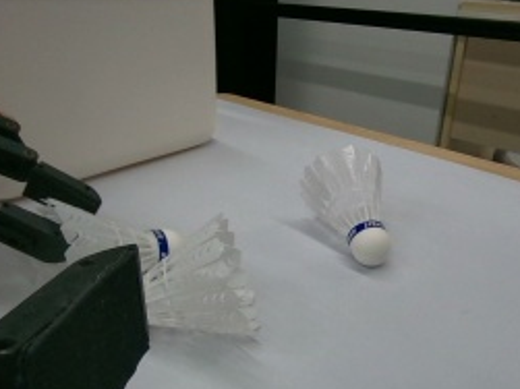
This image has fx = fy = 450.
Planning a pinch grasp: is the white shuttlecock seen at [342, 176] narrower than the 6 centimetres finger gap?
Yes.
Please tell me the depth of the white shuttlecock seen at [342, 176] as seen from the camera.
Approximately 30.2 centimetres.
